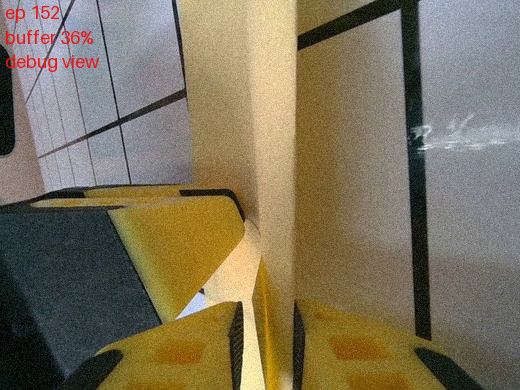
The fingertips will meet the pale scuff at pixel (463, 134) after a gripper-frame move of 1.6 inches to the right, 2.2 inches up and 0.2 inches back.
